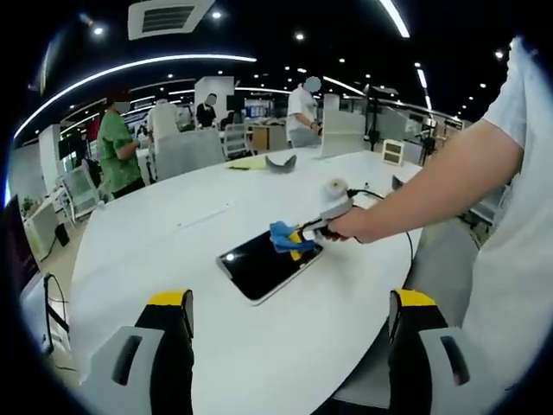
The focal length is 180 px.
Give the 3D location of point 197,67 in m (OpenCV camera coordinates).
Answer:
(-2.605, -4.190, 3.542)

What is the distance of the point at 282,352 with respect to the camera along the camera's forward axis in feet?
0.774

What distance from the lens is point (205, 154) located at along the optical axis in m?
1.125

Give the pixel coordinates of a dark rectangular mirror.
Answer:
(263,264)

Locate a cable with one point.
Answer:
(411,248)

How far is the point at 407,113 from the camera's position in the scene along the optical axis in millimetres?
4424

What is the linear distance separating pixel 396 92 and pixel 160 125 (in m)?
6.439

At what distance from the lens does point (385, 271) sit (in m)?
0.388

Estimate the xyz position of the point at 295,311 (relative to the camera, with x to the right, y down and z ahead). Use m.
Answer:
(0.015, 0.185, 0.308)

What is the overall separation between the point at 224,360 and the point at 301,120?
5.777 ft

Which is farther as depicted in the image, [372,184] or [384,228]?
[372,184]

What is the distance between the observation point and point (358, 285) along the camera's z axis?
35.8 cm

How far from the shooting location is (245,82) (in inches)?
191.94

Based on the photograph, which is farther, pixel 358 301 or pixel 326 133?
pixel 326 133

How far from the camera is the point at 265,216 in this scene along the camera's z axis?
1.944ft

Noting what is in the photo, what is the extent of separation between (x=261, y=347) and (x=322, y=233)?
265mm

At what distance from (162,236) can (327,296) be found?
0.502 meters

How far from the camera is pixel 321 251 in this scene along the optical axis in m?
0.450

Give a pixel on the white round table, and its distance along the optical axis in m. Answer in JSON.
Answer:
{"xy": [173, 251], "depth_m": 0.427}

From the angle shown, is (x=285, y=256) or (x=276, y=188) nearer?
(x=285, y=256)
